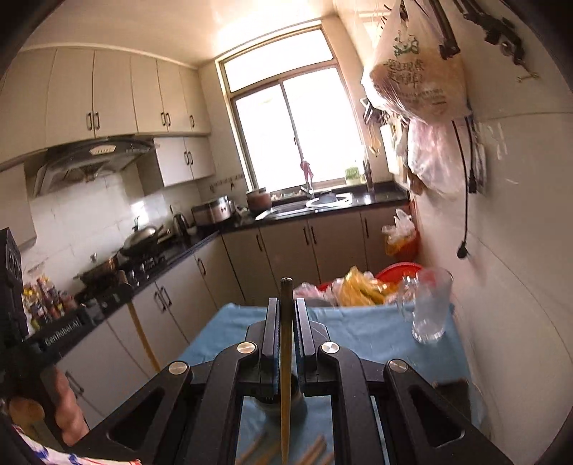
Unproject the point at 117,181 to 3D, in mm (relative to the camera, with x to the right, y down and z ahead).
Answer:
(-1322, -525, 1336)

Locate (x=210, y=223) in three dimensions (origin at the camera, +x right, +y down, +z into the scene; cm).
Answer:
(-58.6, -19.8, 171.5)

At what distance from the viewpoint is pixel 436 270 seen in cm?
37.7

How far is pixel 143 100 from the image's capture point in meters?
1.13

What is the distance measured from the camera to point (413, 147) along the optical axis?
0.48 metres

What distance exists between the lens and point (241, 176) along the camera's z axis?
6.841 feet

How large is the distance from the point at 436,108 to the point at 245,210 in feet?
6.25

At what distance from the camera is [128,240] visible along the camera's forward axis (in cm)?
122.1

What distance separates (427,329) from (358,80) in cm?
191.9

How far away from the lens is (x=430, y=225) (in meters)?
0.85

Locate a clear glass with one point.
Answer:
(429, 307)

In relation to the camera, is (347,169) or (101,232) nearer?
(101,232)

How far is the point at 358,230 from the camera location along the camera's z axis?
4.586 ft

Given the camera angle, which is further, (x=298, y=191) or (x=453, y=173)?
(x=298, y=191)

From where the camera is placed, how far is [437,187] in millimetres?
477

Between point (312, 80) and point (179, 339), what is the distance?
7.726ft

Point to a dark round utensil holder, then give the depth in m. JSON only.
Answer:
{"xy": [296, 397], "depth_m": 0.275}

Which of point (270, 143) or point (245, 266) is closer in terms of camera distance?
point (245, 266)

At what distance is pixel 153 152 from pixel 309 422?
1870 mm
